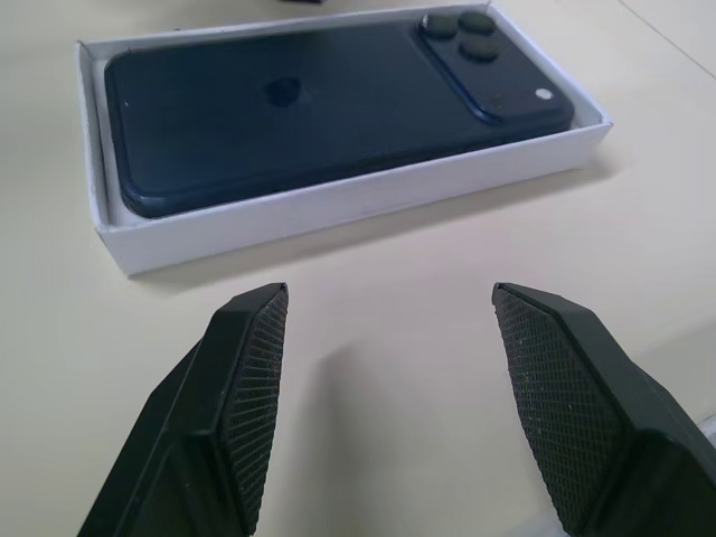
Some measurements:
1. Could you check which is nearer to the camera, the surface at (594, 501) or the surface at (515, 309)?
The surface at (594, 501)
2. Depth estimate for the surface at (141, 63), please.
162 mm
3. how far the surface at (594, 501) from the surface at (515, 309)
38 mm
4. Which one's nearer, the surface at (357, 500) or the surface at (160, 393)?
The surface at (160, 393)
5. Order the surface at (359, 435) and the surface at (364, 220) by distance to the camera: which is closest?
The surface at (359, 435)
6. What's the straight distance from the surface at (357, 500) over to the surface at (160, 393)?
60 mm
